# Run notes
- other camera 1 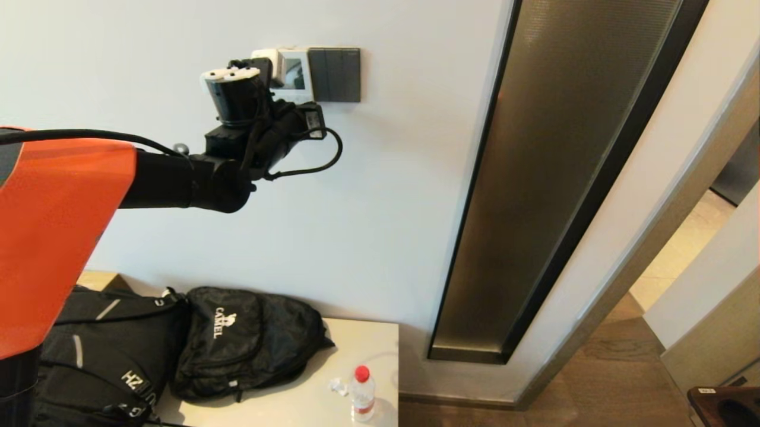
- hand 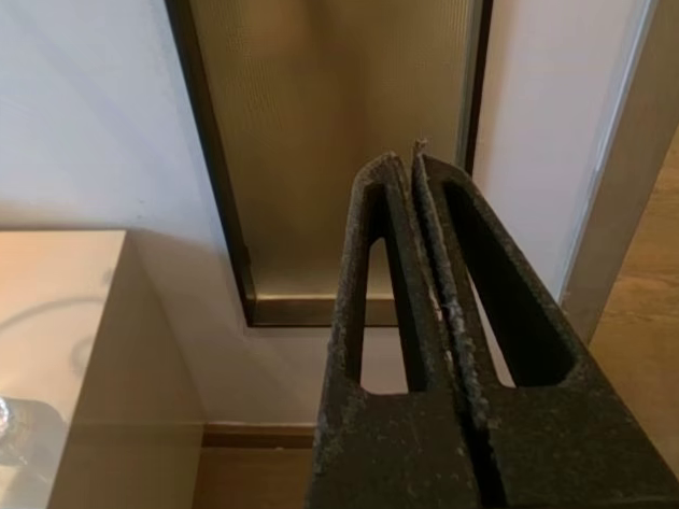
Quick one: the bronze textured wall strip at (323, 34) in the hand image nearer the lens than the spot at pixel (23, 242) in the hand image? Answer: yes
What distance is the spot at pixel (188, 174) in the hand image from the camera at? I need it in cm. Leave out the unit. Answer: 76.6
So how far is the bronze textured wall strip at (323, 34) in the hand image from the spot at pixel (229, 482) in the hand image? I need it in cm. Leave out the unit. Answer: 88.2
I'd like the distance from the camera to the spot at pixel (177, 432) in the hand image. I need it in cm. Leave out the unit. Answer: 106.4
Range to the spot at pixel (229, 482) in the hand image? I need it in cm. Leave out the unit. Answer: 124.8
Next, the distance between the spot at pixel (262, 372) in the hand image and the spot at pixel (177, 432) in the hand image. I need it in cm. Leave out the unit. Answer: 15.5
